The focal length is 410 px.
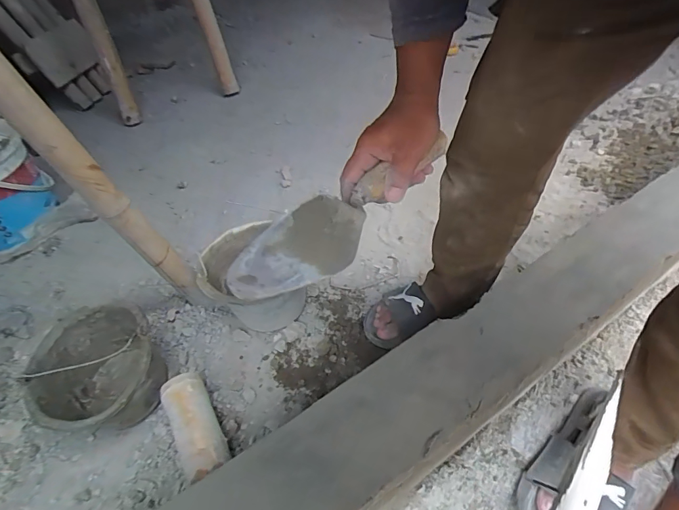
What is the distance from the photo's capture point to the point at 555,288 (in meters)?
0.666

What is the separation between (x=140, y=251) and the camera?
30.53 inches

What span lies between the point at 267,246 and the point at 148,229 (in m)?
0.504

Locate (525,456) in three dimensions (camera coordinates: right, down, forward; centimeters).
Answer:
(31.0, 33.6, 68.8)

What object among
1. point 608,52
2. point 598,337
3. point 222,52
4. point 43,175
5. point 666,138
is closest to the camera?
point 608,52

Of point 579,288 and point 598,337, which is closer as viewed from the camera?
point 579,288

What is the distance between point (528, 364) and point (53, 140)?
29.54 inches

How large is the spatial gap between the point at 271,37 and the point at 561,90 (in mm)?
2136

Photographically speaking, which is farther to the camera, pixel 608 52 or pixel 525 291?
pixel 525 291

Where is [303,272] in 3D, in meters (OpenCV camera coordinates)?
(-0.036, 0.017, 0.409)

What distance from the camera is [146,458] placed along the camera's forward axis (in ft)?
2.421

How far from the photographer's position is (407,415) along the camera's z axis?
0.533m

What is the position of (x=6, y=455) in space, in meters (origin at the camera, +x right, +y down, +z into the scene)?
(-0.607, 0.364, 0.751)

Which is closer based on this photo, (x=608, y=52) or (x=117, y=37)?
(x=608, y=52)

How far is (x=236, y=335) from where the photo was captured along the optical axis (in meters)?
0.915

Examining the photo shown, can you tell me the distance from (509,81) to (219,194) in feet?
3.398

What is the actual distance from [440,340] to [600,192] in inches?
33.79

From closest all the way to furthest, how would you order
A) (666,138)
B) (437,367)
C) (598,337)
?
(437,367) → (598,337) → (666,138)

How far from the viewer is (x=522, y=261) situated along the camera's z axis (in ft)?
3.201

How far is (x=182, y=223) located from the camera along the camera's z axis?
1253 mm

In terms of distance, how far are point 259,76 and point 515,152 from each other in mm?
1704

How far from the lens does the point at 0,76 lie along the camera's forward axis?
53.9 centimetres

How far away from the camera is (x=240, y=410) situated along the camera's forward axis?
0.778 m
